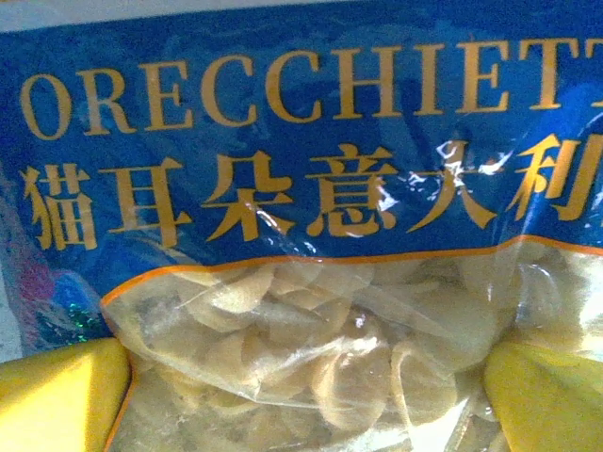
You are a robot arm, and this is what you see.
how far away is pixel x=283, y=107 from the camera in this shot
6.9 centimetres

how far away is pixel x=28, y=417 from the camera in this shot
6.2 centimetres

how far away is pixel x=164, y=163 from the camera in this shot
7.3 centimetres

how far away is pixel x=486, y=89 from the camera in this shot
6.7 centimetres

